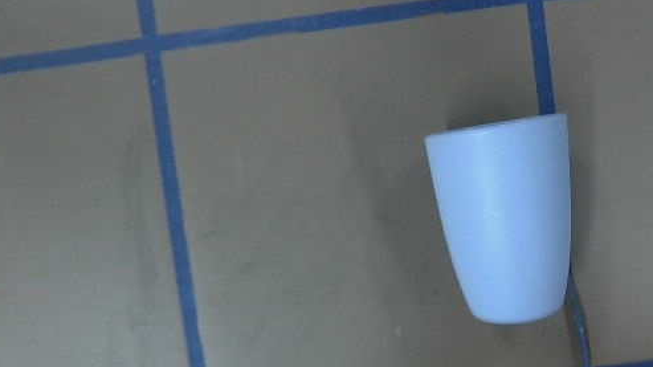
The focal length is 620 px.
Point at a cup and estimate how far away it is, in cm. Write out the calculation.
Position in the image: (501, 176)
Edge pixels: (494, 124), (528, 321)
Apparent span = √((528 - 494)² + (321 - 124)²) = 200 px
Actual span ≈ 10.8 cm
Distance from the camera = focal length · actual span / apparent span = 620 · 10.8 / 200 = 33.5 cm
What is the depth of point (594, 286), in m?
0.390
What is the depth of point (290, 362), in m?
0.391
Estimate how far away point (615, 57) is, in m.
0.379
